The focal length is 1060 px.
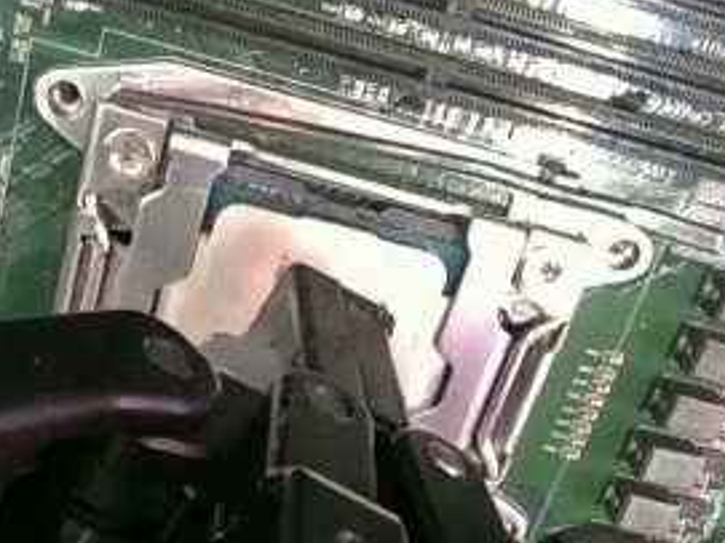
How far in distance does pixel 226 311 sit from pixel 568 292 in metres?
0.06

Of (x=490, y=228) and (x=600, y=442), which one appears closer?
(x=490, y=228)

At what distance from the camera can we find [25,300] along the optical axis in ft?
0.59

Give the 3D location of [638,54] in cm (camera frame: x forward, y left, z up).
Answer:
(17.2, -4.2, 3.3)

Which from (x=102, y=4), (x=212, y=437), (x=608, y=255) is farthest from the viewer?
(x=608, y=255)

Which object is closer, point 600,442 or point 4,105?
point 4,105

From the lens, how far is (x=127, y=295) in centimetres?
17.4

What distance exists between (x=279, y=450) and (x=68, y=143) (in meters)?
0.08

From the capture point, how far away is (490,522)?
0.12 m

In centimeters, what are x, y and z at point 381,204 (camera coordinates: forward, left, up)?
(17.5, -0.3, 1.1)

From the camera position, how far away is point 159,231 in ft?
0.56

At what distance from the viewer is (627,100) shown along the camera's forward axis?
174 mm

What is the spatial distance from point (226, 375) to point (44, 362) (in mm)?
25

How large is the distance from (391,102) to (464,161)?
1.5cm

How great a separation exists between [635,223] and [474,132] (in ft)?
0.10

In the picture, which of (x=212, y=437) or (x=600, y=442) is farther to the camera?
(x=600, y=442)

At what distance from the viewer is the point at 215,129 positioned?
17.0cm

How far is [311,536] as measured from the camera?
0.303ft

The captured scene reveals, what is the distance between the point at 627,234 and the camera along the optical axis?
0.597 ft

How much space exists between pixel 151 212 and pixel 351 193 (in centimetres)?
3.2

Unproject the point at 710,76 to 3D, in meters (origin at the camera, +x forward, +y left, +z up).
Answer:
(0.173, -0.053, 0.029)

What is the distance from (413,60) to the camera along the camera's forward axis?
0.17 meters

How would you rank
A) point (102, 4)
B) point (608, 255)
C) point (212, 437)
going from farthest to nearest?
point (608, 255) > point (102, 4) > point (212, 437)
